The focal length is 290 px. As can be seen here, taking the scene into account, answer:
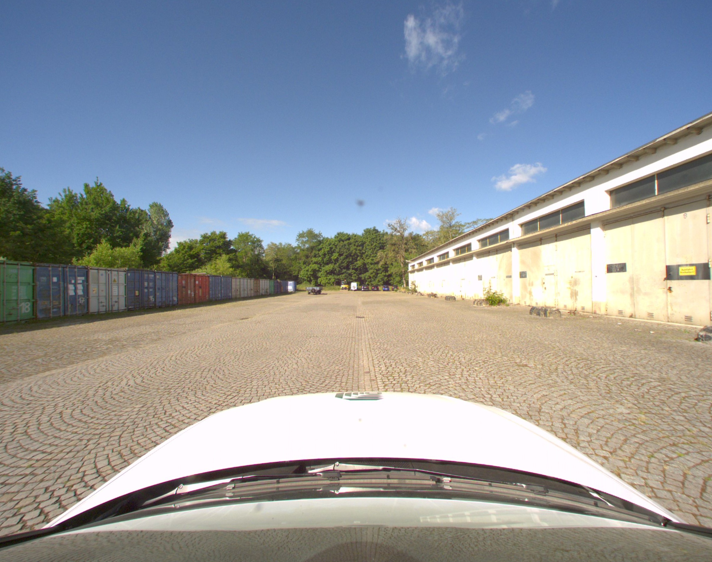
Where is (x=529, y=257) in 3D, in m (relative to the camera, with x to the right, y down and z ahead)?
(9.85, -1.29, 16.35)

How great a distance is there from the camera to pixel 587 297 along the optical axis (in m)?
12.3

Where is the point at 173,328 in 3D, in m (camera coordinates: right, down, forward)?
(-7.23, 1.84, 11.25)

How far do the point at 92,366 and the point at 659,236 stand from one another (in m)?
15.9

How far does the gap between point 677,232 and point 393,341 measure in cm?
934

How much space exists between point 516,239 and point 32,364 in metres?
19.9

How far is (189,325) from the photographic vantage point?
39.1 ft

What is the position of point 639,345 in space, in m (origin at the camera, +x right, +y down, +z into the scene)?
(6.03, 1.37, 6.12)

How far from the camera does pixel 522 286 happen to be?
17118 mm

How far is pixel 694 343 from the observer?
601cm

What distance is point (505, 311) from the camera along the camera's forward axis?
1381 cm

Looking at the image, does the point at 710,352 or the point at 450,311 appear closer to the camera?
the point at 710,352

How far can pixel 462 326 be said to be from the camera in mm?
9716

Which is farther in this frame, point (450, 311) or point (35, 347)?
point (450, 311)

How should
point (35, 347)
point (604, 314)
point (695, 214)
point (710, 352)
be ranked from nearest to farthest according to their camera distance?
point (710, 352)
point (35, 347)
point (695, 214)
point (604, 314)

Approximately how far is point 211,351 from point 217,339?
174cm

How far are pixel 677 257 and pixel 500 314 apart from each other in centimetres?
560

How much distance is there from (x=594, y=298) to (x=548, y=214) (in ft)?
16.8

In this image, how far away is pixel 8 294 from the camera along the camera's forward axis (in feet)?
37.4

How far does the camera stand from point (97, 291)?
15399mm

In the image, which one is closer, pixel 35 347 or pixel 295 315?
pixel 35 347

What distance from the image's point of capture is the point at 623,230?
34.6 feet

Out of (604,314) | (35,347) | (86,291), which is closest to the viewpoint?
(35,347)
